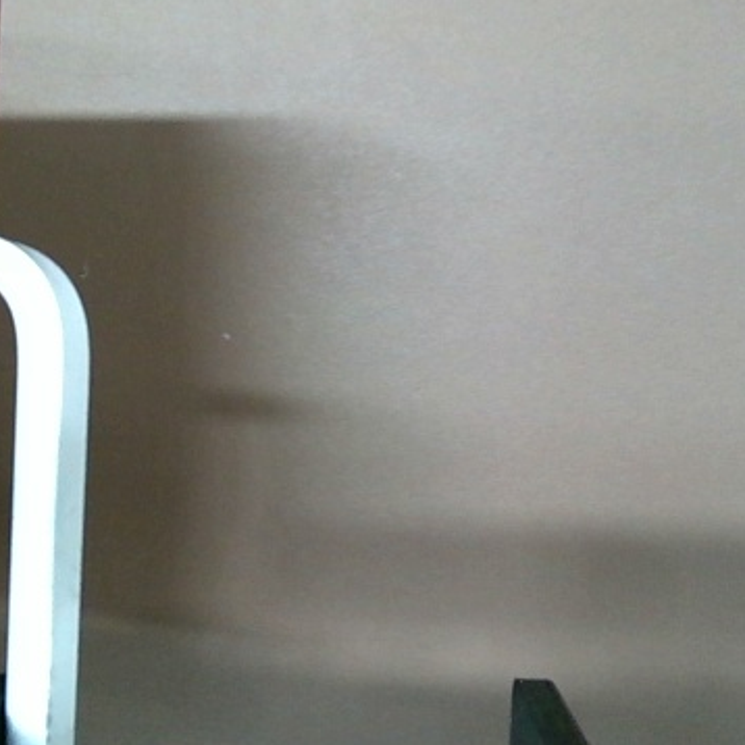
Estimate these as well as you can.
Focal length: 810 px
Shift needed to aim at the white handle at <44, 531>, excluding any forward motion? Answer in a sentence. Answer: Aiming the tool tip at the white handle at <44, 531> without moving forward requires 3.4 centimetres to the left and 4.4 centimetres up.
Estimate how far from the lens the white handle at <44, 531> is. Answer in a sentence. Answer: Judging by eye, the white handle at <44, 531> is 12.5 centimetres from the camera.
